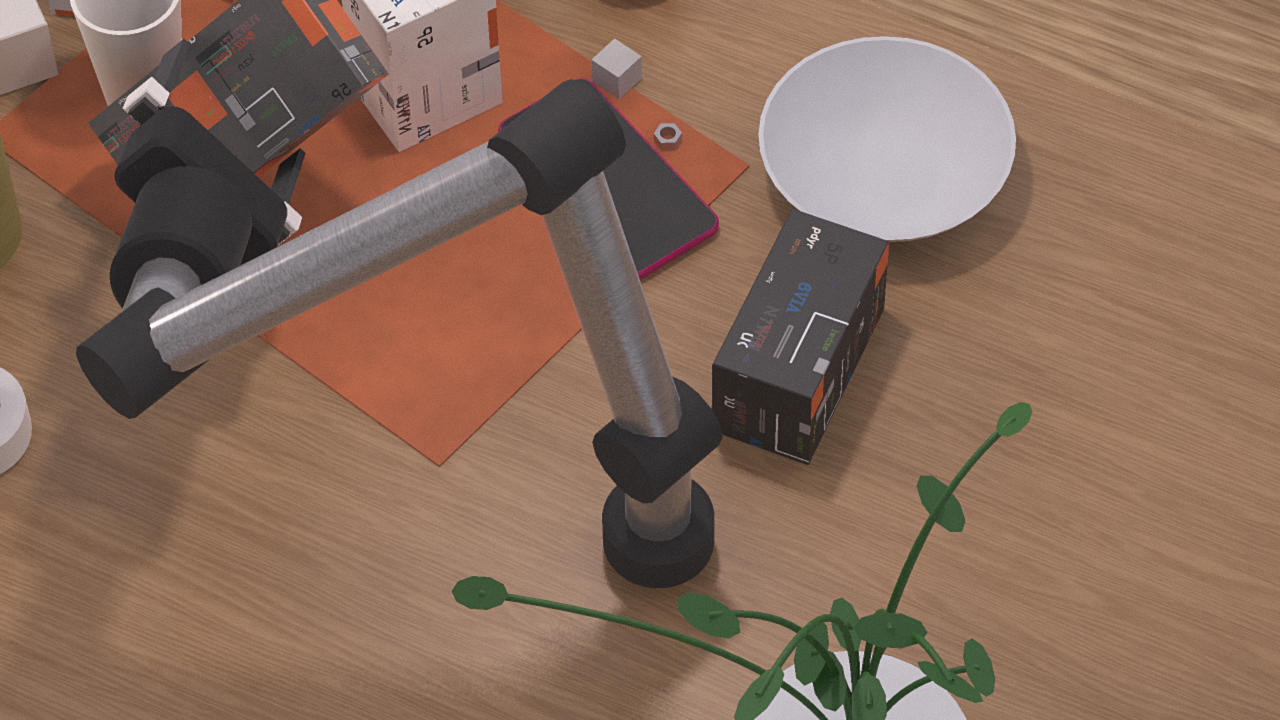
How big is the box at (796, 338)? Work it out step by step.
True size ≈ 14.9 cm
Edge pixels: (746, 442), (850, 228)
Apparent size = √((850 − 746)² + (442 − 228)²) = 238 px
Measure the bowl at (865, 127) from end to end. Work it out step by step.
True size ≈ 16.5 cm
Edge pixels: (770, 94), (1007, 176)
Apparent size = √((1007 − 770)² + (176 − 94)²) = 251 px
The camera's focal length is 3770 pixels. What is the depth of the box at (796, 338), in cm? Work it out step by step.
Depth = focal length × true size / apparent size = 3770 × 14.9 / 238 = 236.0 cm
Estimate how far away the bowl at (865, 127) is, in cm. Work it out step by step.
Depth = focal length × true size / apparent size = 3770 × 16.5 / 251 = 247.8 cm
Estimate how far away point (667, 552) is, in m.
2.267
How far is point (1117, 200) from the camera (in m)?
2.459
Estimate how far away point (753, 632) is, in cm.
227.8
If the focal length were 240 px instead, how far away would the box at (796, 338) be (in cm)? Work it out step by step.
Depth = focal length × true size / apparent size = 240 × 14.9 / 238 = 15.0 cm
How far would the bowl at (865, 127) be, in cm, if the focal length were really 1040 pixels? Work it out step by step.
Depth = focal length × true size / apparent size = 1040 × 16.5 / 251 = 68.4 cm
